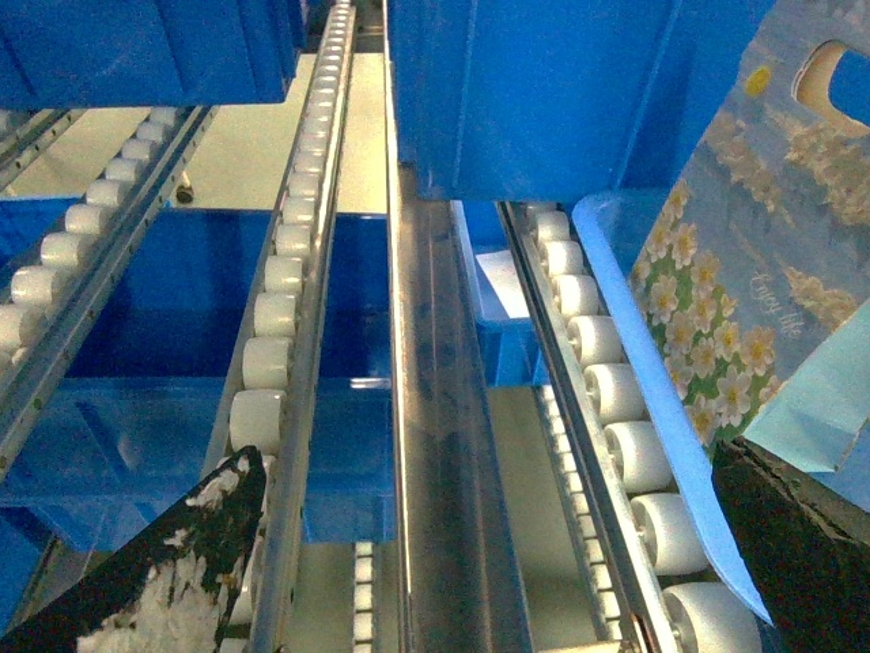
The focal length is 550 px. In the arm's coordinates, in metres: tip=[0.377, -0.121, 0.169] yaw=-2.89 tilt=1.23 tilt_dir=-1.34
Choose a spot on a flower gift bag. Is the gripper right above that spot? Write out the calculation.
Flower gift bag: at (751, 275)
Spot straight below the gripper: (469, 600)
Error right in the picture ≈ 0.109 m
Error up in the picture ≈ 0.102 m
Picture right, in the arm's axes = (cos(yaw), sin(yaw)) = (cos(-2.89), sin(-2.89)) = (-0.969, -0.249)
Picture up, in the arm's axes = (-sin(yaw), cos(yaw)) = (0.249, -0.969)
Move = error right · picture right + error up · picture up = 0.109 · (-0.969, -0.249) + 0.102 · (0.249, -0.969) = (-0.080, -0.126) m
Target = tip + move = (0.377, -0.121) + (-0.080, -0.126) = (0.297, -0.247) m
Distance to move = √((-0.080)² + (-0.126)²) = 0.149 m
Lined up (within 0.02 m)? 0.149 ≥ 0.02, so no
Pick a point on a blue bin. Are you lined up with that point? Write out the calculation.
Blue bin: at (563, 101)
Spot straight below the gripper: (469, 600)
Error right in the picture ≈ 0.059 m
Error up in the picture ≈ 0.243 m
Picture right, in the arm's axes = (cos(yaw), sin(yaw)) = (cos(-2.89), sin(-2.89)) = (-0.969, -0.249)
Picture up, in the arm's axes = (-sin(yaw), cos(yaw)) = (0.249, -0.969)
Move = error right · picture right + error up · picture up = 0.059 · (-0.969, -0.249) + 0.243 · (0.249, -0.969) = (0.003, -0.250) m
Target = tip + move = (0.377, -0.121) + (0.003, -0.250) = (0.380, -0.371) m
Distance to move = √(0.003² + (-0.250)²) = 0.250 m
Lined up (within 0.02 m)? 0.250 ≥ 0.02, so no
